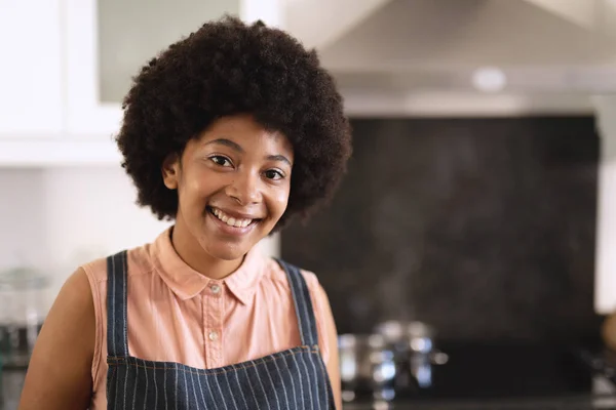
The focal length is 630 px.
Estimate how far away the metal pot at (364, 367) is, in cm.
163.6
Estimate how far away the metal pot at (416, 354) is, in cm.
173.8
